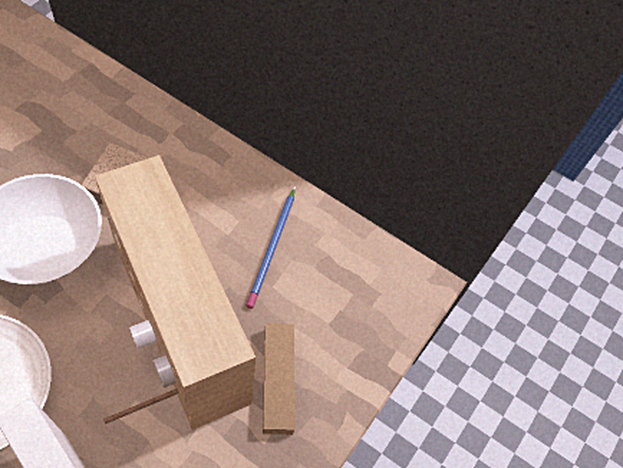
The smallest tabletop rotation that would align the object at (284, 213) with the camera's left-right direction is 73 deg.
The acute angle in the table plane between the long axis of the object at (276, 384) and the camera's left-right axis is 89 deg.
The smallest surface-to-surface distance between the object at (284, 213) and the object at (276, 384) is 24 millimeters.
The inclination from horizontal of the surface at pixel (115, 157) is 0 deg.
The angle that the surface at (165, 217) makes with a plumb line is 90 deg.
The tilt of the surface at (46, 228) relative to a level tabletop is 0 deg.
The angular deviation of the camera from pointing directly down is 32 deg.
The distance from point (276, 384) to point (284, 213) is 187 millimeters.
